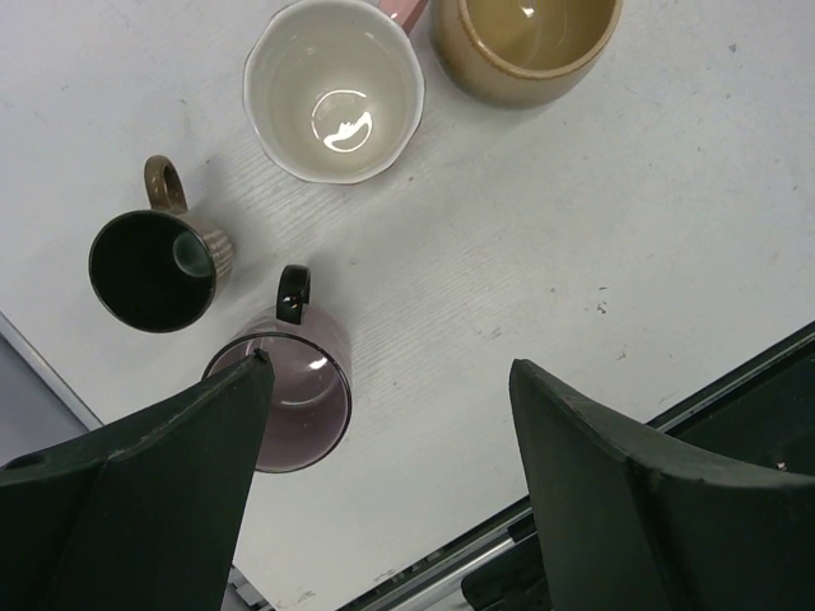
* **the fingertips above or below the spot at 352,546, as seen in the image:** above
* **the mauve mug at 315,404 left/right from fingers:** left by 2.5 inches
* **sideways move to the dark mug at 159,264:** left by 6.2 inches
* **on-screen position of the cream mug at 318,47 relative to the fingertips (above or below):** above
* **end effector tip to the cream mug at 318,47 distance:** 7.2 inches
